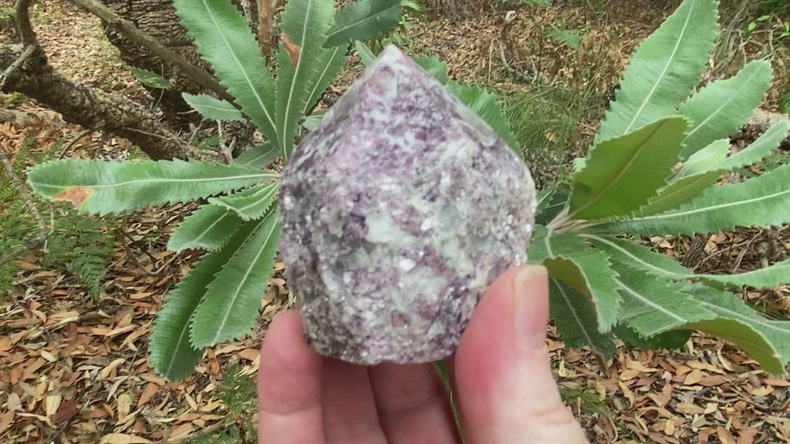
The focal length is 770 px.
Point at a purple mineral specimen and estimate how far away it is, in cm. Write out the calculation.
Pixel: (399, 217)
Edges: (370, 361), (425, 72)
Size in pixels = √((425 - 370)² + (361 - 72)²) = 294 px
True size ≈ 7.0 cm
Depth = focal length × true size / size in pixels = 770 × 7.0 / 294 = 18.3 cm
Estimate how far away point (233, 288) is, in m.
0.221
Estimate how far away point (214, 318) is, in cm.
21.5
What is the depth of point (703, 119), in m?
0.226
